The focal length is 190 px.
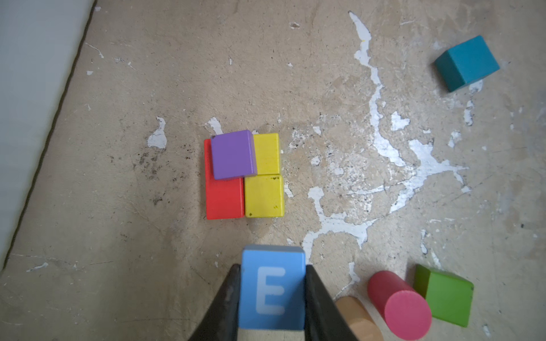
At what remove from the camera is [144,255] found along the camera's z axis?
0.596 ft

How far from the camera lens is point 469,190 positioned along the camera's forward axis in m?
0.156

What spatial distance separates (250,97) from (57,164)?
0.216 m

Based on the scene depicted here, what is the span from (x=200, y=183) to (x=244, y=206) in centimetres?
6.0

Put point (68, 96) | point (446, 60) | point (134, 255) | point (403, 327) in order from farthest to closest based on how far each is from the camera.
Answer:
point (68, 96) > point (134, 255) > point (446, 60) > point (403, 327)

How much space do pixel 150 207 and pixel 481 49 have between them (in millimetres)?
313

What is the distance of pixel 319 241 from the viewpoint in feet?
0.541

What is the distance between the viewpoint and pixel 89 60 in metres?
0.211

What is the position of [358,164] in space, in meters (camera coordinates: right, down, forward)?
(0.076, -0.003, 0.167)

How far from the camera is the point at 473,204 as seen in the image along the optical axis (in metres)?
0.155

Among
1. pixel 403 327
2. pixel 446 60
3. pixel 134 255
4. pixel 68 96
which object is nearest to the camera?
pixel 403 327

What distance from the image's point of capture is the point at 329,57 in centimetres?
18.0

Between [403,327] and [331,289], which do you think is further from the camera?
[331,289]

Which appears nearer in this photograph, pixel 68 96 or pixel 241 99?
pixel 241 99

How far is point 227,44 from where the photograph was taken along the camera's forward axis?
19.4 cm

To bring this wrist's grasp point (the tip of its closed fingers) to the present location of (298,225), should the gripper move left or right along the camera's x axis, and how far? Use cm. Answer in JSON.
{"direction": "right", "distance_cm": 2.4}

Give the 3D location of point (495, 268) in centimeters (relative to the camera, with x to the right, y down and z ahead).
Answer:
(17.4, 7.3, 14.9)

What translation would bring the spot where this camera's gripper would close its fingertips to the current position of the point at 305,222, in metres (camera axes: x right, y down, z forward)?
(0.030, -0.006, 0.073)

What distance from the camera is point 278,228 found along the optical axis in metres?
0.170

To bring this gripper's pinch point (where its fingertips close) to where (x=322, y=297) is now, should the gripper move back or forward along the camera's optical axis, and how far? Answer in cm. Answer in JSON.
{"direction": "back", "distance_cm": 2.3}

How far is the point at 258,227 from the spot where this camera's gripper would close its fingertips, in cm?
7.9

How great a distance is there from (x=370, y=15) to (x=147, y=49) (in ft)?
0.746

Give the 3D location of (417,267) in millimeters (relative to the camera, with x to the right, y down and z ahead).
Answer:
(117, 75, 154)

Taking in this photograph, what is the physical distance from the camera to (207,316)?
2.50 inches

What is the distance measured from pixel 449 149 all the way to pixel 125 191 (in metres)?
0.299

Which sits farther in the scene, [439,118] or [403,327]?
[439,118]

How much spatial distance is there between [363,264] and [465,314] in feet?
0.224
